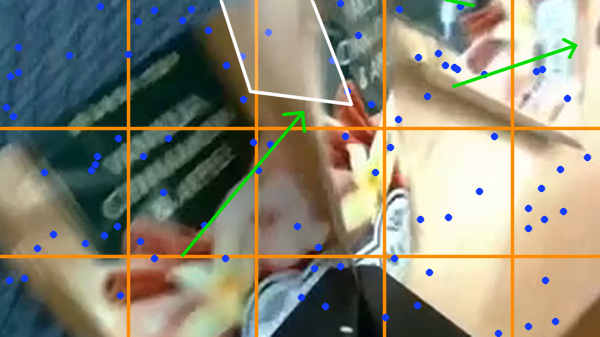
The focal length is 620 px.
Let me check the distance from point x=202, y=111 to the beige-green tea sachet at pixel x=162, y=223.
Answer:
~23 millimeters.
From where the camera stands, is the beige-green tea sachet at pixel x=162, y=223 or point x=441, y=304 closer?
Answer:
The beige-green tea sachet at pixel x=162, y=223.
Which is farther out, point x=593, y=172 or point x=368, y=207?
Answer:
Point x=593, y=172.
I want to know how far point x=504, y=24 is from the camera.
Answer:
~172 millimeters.
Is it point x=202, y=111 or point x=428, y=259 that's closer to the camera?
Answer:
Point x=202, y=111.
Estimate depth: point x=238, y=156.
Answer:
~123 millimeters.
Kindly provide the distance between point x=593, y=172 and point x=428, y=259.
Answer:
~76 millimeters.
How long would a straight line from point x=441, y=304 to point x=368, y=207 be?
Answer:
~53 millimeters.
